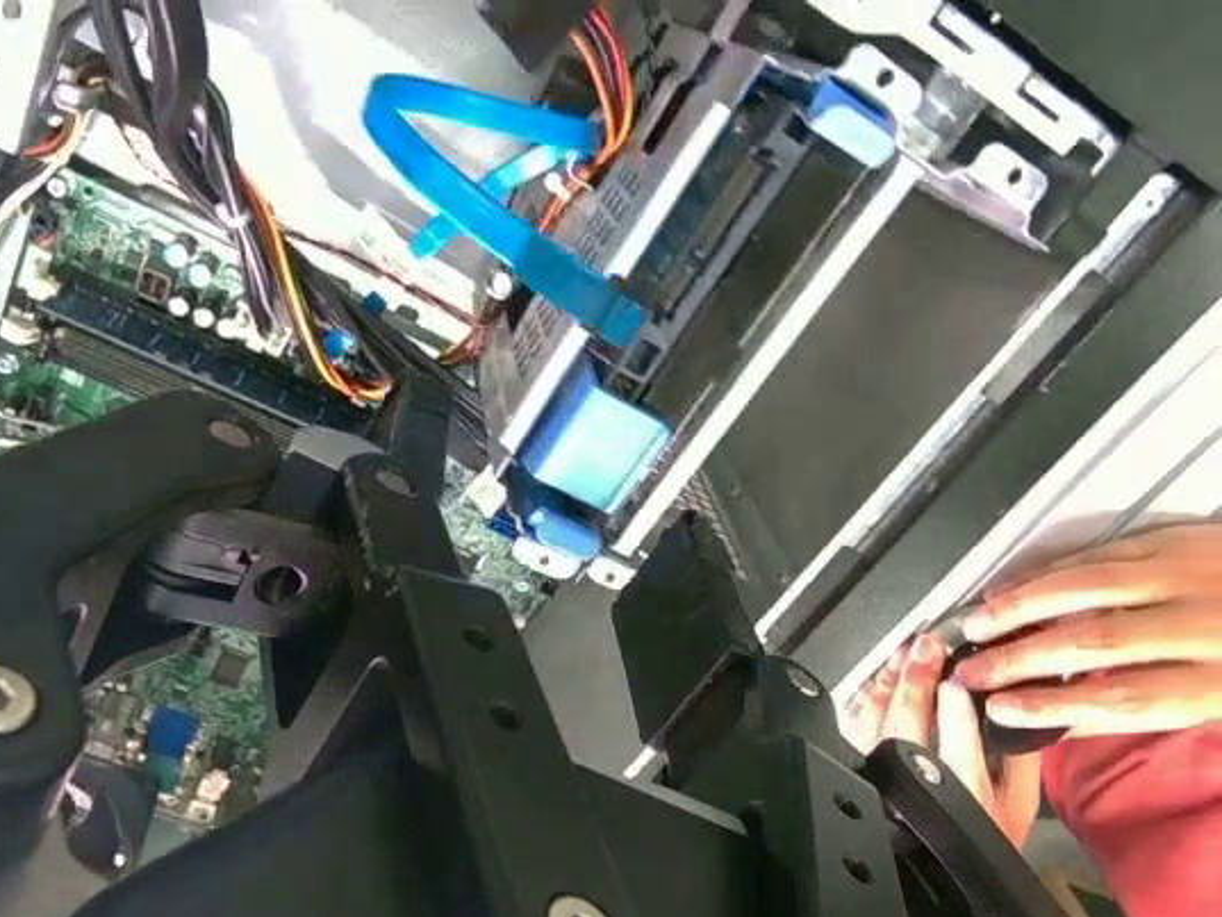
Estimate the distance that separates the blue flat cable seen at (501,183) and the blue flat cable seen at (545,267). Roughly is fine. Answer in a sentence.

The 3D distance between the blue flat cable seen at (501,183) and the blue flat cable seen at (545,267) comes to 5 in.

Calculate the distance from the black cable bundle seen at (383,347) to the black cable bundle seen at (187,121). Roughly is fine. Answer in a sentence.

In the real scene, the black cable bundle seen at (383,347) and the black cable bundle seen at (187,121) are separated by 3 in, point to point.

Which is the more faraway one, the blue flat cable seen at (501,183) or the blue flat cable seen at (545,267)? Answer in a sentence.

Between the blue flat cable seen at (501,183) and the blue flat cable seen at (545,267), the object deeper in the scene is the blue flat cable seen at (501,183).

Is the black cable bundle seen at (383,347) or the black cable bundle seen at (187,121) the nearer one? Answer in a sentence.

Of the black cable bundle seen at (187,121) and the black cable bundle seen at (383,347), the one nearer the lens is the black cable bundle seen at (187,121).

